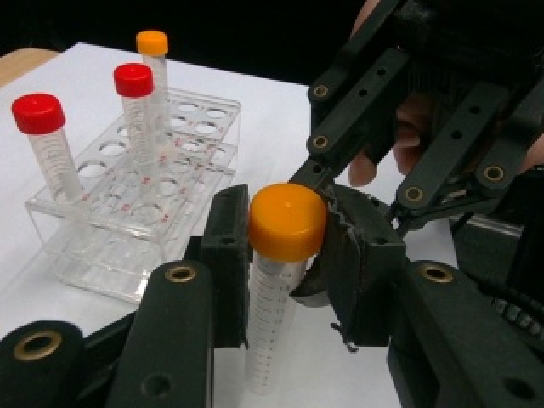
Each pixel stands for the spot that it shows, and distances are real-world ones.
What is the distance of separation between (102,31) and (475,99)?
1241mm

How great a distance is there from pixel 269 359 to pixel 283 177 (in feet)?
0.712

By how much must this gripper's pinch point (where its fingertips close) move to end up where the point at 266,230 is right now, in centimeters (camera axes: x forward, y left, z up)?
(-1.8, 0.5, 0.1)

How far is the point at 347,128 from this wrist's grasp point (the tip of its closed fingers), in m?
0.044

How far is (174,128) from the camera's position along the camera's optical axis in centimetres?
26.5

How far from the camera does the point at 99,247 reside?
8.58 inches

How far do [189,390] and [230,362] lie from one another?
18.4 centimetres

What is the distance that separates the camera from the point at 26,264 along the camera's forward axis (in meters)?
0.245

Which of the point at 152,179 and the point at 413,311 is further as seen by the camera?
the point at 152,179

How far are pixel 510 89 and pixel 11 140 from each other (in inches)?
15.64

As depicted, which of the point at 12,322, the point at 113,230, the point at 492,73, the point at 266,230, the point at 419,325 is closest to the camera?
the point at 419,325

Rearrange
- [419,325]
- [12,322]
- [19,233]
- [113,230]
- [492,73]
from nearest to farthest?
[419,325], [492,73], [113,230], [12,322], [19,233]

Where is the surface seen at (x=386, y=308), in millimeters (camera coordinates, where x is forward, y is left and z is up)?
(78, -24, -22)

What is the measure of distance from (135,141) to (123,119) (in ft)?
0.163

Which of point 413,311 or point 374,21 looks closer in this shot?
point 413,311

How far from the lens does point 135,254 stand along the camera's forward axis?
0.221 meters

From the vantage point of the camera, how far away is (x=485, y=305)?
0.064 metres

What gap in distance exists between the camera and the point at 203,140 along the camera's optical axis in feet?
0.851

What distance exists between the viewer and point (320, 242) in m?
0.095

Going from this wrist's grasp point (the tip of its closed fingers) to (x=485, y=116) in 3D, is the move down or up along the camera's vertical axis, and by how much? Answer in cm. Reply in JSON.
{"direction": "up", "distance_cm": 3.4}

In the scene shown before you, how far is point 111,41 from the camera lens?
111.1 centimetres

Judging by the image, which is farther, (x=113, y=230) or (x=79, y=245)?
(x=79, y=245)

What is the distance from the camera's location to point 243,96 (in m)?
0.457

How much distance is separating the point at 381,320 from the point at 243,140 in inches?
12.83

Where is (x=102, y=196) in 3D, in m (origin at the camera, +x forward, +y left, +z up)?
(0.205, 0.097, 0.004)

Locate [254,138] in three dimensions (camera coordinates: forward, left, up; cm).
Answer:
(39.3, 2.0, 6.9)

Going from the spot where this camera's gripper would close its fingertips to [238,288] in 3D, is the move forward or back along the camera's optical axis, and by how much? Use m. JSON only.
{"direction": "back", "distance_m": 0.039}
